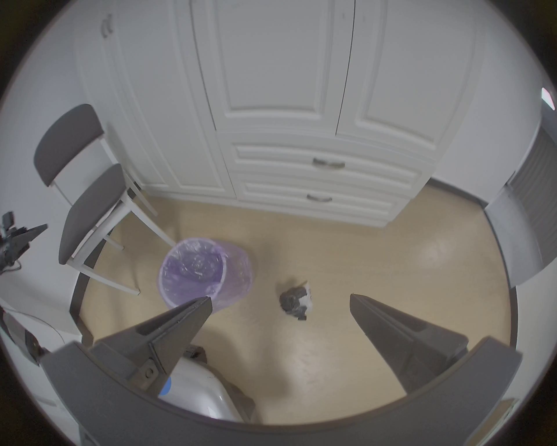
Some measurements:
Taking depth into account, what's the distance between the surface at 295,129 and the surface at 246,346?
approx. 765 millimetres
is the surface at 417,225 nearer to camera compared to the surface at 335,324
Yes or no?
no
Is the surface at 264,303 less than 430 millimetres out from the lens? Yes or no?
no
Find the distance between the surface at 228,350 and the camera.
approx. 450 millimetres
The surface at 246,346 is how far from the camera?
approx. 460 millimetres
